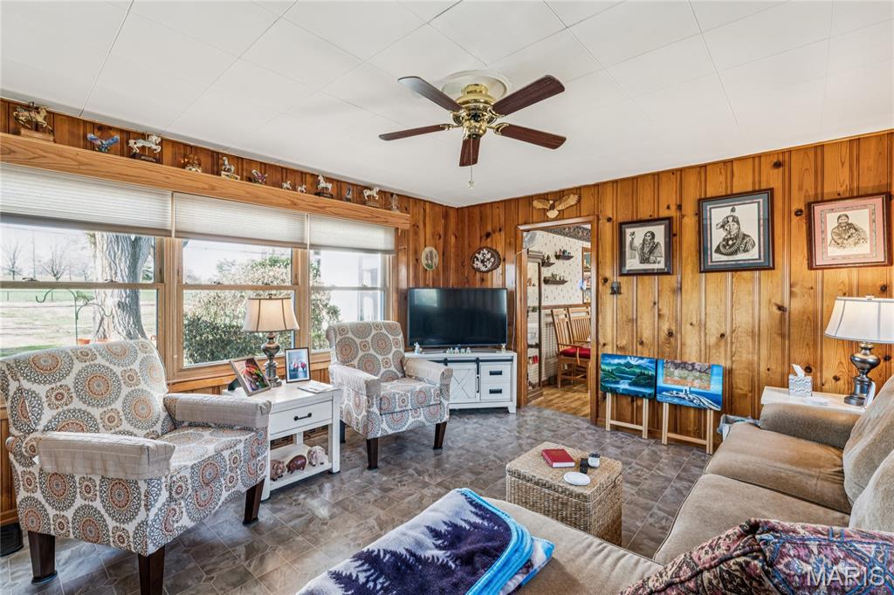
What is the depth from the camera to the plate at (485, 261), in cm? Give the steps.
Opposite edges: (470, 260), (501, 260)
True size across the view ≈ 37.8 cm
Apparent size = 501 - 470 = 31 px
Focal length ≈ 400 px
Depth = focal length × true size / apparent size = 400 × 37.8 / 31 = 487.7 cm
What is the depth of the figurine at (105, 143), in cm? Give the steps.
Opposite edges: (86, 138), (119, 140)
True size across the view ≈ 20.9 cm
Apparent size = √((119 - 86)² + (140 - 138)²) = 33 px
Depth = focal length × true size / apparent size = 400 × 20.9 / 33 = 253.3 cm
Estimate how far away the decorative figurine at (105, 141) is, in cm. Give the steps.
Opposite edges: (86, 136), (119, 142)
True size across the view ≈ 21.3 cm
Apparent size = √((119 - 86)² + (142 - 136)²) = 34 px
Depth = focal length × true size / apparent size = 400 × 21.3 / 34 = 250.6 cm
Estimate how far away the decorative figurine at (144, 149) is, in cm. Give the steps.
Opposite edges: (127, 146), (162, 146)
True size across the view ≈ 23.5 cm
Apparent size = 162 - 127 = 35 px
Depth = focal length × true size / apparent size = 400 × 23.5 / 35 = 268.6 cm
